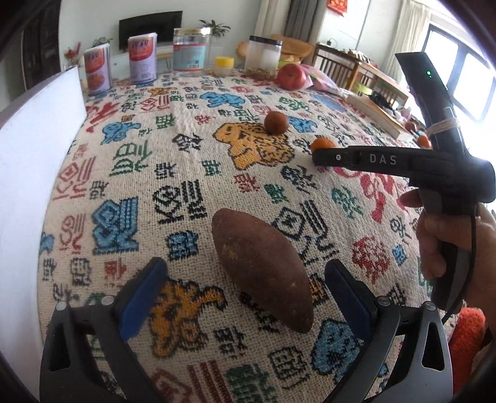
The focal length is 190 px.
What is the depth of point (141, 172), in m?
0.16
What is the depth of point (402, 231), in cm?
16.4
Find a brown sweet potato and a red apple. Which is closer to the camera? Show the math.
Brown sweet potato: at (257, 256), depth ≈ 9.2 cm
Red apple: at (291, 77), depth ≈ 34.4 cm
Compare the depths: 9.2 < 34.4
Closer: brown sweet potato
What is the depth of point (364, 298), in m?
0.07
